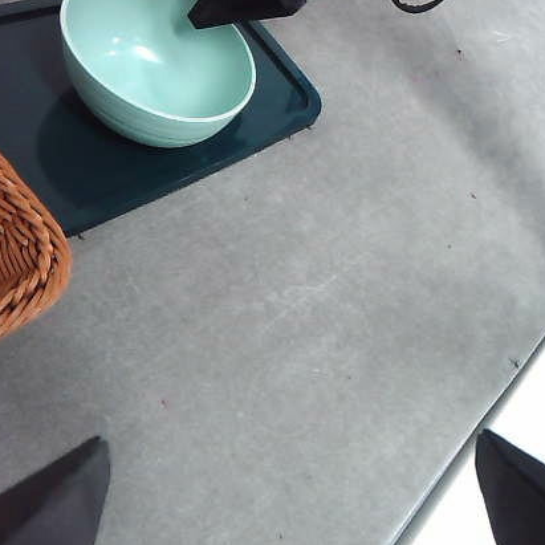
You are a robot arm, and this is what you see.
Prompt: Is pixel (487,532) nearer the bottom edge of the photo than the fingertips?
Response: yes

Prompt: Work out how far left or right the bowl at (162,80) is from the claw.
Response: 9.5 centimeters left

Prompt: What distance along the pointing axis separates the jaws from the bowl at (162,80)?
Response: about 35.4 centimeters

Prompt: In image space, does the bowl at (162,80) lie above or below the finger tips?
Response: above

